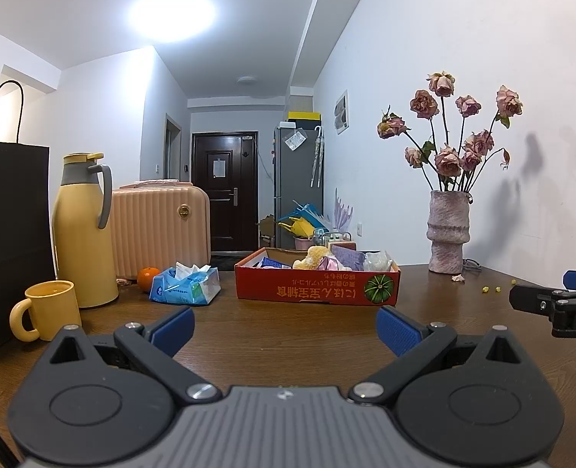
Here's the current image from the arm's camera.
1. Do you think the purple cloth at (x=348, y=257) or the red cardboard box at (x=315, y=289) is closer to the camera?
Closer: the red cardboard box
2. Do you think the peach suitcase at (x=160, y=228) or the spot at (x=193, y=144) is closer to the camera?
Closer: the peach suitcase at (x=160, y=228)
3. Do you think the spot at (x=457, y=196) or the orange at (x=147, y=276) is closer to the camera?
Closer: the orange at (x=147, y=276)
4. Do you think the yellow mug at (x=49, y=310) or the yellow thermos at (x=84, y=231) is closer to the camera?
Closer: the yellow mug
